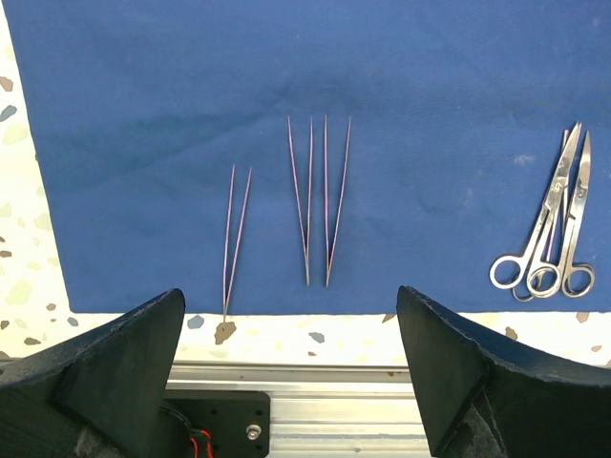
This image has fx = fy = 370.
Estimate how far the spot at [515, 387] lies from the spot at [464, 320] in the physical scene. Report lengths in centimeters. 4.1
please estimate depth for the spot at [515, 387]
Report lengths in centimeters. 6.6
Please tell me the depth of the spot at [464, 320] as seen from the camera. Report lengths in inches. 4.2
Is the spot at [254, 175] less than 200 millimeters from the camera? No
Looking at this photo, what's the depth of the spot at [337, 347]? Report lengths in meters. 0.329
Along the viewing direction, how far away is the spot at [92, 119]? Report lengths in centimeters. 25.8
